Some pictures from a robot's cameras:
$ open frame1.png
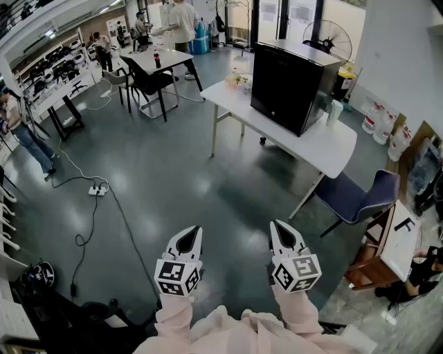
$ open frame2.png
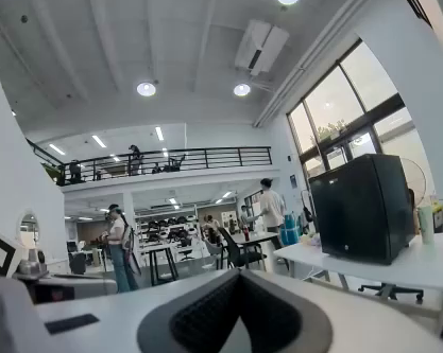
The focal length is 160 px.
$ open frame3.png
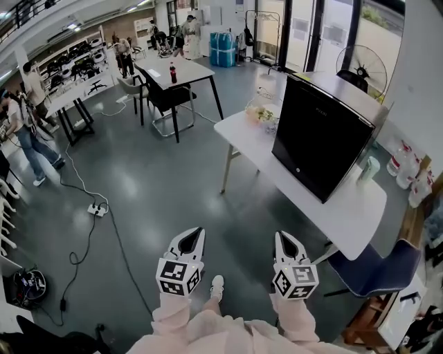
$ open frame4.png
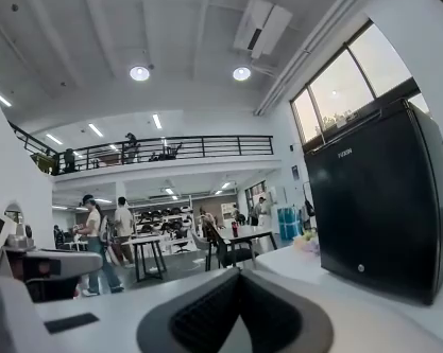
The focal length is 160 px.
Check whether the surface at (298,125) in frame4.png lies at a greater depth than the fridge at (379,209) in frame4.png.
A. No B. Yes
B
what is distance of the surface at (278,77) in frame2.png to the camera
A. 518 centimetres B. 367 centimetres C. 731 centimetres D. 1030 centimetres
A
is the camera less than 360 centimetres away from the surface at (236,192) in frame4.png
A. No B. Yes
A
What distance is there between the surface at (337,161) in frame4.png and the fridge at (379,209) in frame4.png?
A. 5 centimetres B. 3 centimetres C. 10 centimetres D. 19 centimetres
D
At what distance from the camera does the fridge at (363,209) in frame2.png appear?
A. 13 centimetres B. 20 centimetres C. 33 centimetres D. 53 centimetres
D
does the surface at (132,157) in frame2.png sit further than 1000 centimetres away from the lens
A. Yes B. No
B
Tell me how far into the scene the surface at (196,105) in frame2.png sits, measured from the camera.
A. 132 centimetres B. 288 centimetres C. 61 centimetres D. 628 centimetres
D
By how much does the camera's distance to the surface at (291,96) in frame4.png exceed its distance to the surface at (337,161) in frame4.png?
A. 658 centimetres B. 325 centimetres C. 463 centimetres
C
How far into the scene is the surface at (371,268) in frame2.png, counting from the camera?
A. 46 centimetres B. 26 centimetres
A
